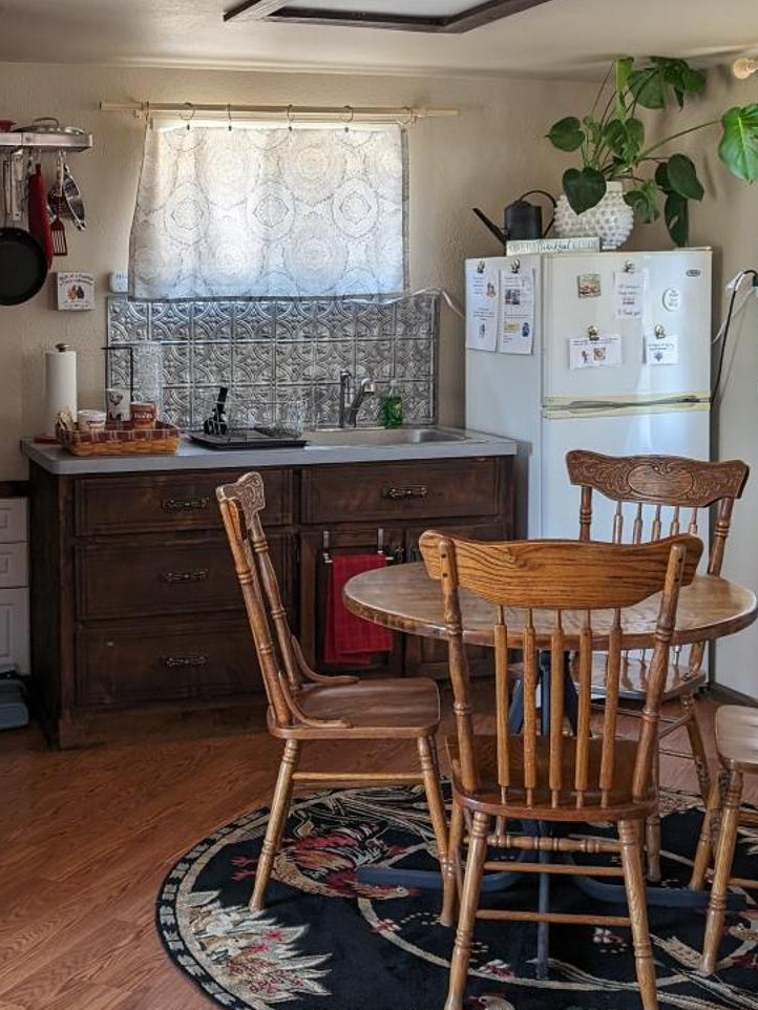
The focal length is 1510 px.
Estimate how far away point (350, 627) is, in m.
4.781
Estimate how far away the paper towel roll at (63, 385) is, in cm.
497.7
